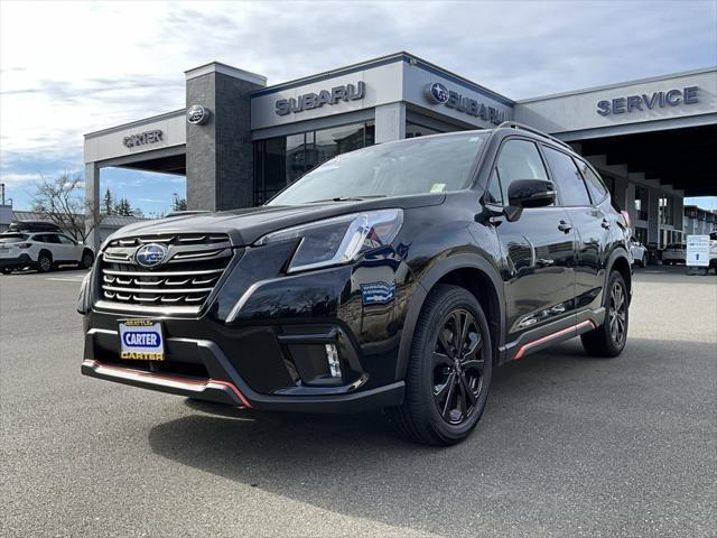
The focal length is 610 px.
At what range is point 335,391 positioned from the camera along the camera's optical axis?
2691 millimetres

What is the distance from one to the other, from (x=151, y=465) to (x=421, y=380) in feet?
4.59

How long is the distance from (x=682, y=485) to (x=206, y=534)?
2.11 m

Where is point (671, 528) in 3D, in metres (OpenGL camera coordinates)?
(1.22, -1.01, -2.37)

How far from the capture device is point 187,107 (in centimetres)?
2558

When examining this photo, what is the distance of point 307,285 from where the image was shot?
265cm

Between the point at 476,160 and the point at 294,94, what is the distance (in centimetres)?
2129

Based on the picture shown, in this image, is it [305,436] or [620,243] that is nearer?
[305,436]

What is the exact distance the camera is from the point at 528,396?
4.32 m

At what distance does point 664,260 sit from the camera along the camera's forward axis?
33.3m

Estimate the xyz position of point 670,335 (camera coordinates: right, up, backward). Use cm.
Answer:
(368, -79, -718)

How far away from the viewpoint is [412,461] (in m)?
3.04

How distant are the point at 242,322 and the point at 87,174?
3698 cm

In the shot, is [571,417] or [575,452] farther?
[571,417]

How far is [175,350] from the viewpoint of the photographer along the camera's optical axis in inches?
110

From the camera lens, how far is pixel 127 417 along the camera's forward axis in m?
3.83

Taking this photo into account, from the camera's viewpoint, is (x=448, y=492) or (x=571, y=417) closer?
(x=448, y=492)

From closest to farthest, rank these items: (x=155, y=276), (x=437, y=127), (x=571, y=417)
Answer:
(x=155, y=276) < (x=571, y=417) < (x=437, y=127)

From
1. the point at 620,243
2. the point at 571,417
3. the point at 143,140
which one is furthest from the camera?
the point at 143,140

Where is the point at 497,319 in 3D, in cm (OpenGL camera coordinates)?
(83, -30, -362)

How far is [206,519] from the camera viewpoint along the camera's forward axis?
243 centimetres

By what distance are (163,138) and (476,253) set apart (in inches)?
1145

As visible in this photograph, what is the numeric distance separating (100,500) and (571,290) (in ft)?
11.4
